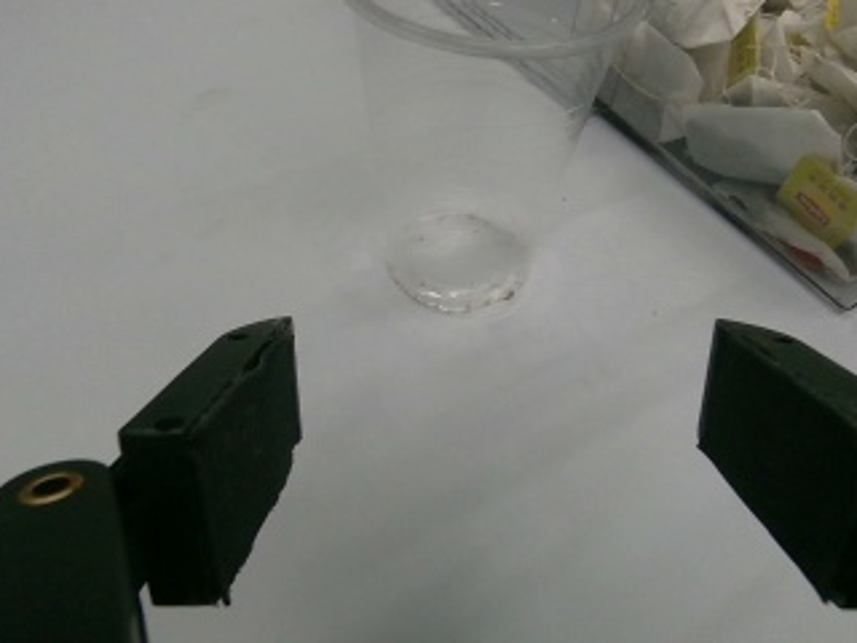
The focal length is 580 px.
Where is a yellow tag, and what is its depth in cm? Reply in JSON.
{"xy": [818, 196], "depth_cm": 19.5}
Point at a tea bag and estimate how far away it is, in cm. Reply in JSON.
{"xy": [751, 140], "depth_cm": 20.6}
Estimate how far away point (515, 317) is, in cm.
19.2
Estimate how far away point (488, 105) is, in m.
0.123
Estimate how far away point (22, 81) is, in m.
0.255
